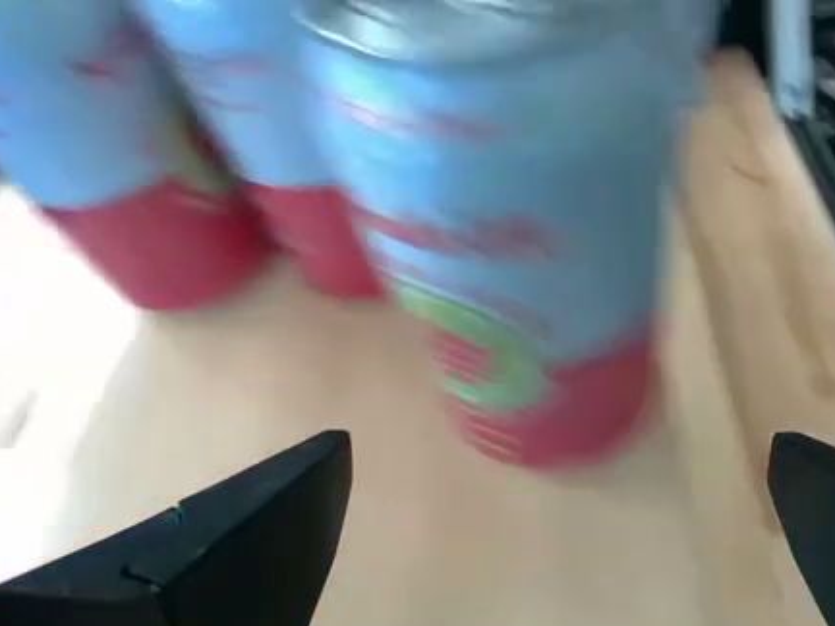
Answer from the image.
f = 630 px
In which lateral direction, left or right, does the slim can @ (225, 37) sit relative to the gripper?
It's left for the slim can @ (225, 37).
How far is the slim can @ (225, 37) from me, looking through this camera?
Estimated at 14 cm.
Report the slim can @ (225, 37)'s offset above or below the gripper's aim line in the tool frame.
Looks like 7 cm up.
